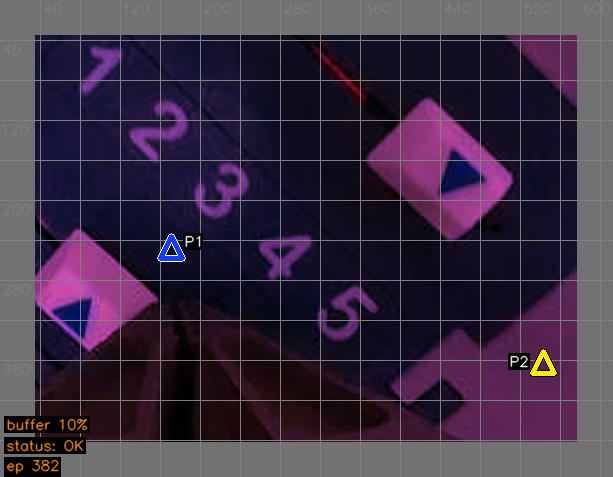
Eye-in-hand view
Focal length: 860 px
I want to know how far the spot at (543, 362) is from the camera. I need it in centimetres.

It's 15.7cm away.

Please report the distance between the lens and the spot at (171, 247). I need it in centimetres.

Looks like 14.9cm.

